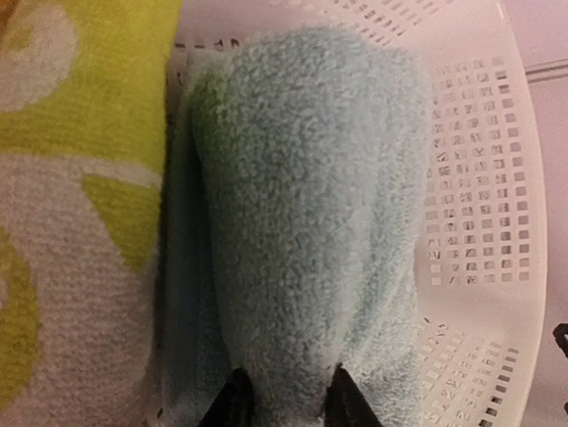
Q1. Give me the range from the camera to the point at (346, 179). Answer in centimetres.
A1. 8.1 cm.

Q2. distance camera the point at (273, 214)
Answer in centimetres.
A2. 7.8 cm.

Q3. How far would I have to move to get from the point at (289, 390) to the point at (6, 223) in a straight line? Answer in centimetres.
A3. 7.2 cm.

Q4. Estimate how far from the lens the point at (6, 223) is. Answer in centimetres.
A4. 4.3 cm.

